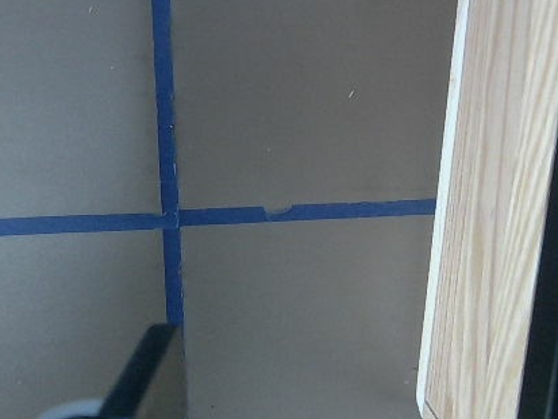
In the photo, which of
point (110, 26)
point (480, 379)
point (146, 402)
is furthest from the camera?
point (110, 26)

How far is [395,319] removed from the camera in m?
0.403

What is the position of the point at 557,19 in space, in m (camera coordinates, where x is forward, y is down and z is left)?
(0.251, -0.079, -0.115)

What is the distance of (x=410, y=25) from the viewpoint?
36.0 centimetres

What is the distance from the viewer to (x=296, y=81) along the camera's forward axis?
1.184 ft

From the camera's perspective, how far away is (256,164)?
37.0 centimetres

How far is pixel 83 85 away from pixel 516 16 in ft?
0.747

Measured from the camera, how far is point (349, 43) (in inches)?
14.13

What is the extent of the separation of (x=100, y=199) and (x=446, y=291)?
0.206 m

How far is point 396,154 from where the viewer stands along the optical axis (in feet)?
1.239

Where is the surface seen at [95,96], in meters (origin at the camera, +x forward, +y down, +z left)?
(0.352, -0.062, 0.100)

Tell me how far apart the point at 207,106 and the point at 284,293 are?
4.83 inches

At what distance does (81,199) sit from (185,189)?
57 millimetres

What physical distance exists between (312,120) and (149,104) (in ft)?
0.303

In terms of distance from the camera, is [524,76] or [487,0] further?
[487,0]

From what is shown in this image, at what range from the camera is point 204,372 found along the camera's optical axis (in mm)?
398

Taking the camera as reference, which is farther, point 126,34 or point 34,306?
point 34,306

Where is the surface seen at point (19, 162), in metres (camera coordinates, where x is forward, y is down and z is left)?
(0.357, -0.026, 0.141)

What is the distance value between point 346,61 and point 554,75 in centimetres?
13.5

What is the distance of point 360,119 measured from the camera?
0.370 metres

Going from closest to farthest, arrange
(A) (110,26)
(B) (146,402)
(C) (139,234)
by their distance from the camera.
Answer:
(B) (146,402) → (A) (110,26) → (C) (139,234)

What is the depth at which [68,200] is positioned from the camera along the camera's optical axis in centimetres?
36.4
